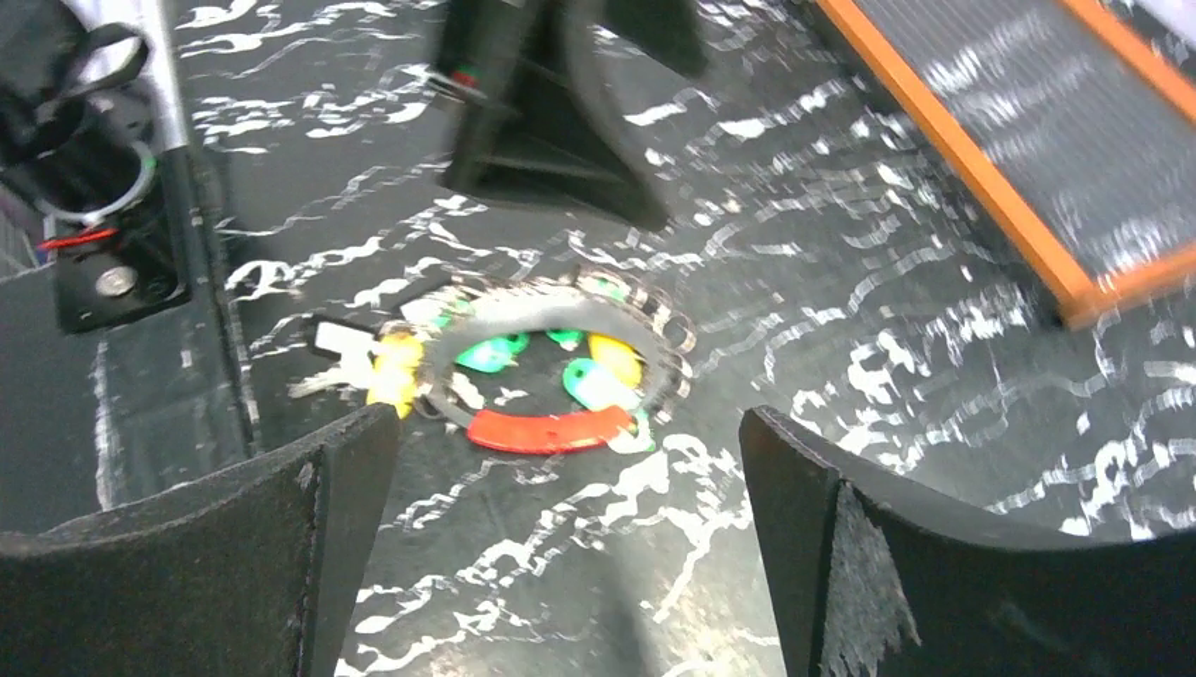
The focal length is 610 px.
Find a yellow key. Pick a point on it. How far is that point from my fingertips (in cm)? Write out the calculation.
Where the fingertips would meet: at (566, 417), depth ≈ 14.9 cm
Yellow key: at (612, 353), depth ≈ 34.2 cm
Forward = object depth - fingertip depth = 34.2 - 14.9 = 19.3 cm
Right of the fingertips ≈ 1.5 cm
Down from the fingertips ≈ -1.3 cm
Distance = sqrt(forward^2 + right^2 + down^2) = sqrt(19.3^2 + 1.5^2 + (-1.3)^2) = 19.4 cm
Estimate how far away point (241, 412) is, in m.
0.328
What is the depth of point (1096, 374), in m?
0.339
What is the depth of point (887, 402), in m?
0.331
